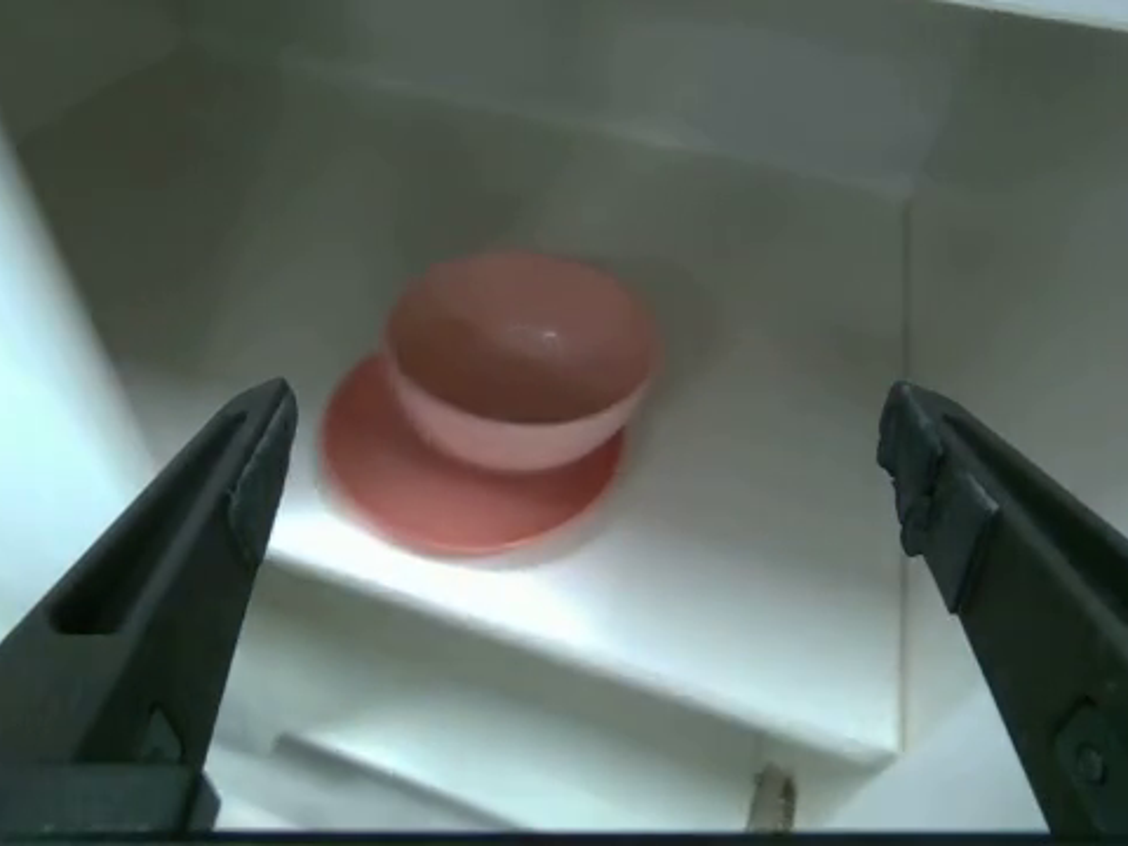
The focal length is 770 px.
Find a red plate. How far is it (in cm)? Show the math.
Pixel: (452, 508)
Endpoints: (323, 432), (586, 511)
Span in the image = √((586 - 323)² + (511 - 432)²) = 275 px
Physical span ≈ 14.9 cm
Depth = focal length · physical span / span in the image = 770 · 14.9 / 275 = 41.7 cm
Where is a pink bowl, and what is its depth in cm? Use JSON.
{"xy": [520, 356], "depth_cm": 44.0}
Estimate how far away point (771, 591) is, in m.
0.375
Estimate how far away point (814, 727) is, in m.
0.337
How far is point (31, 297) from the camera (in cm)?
27.2
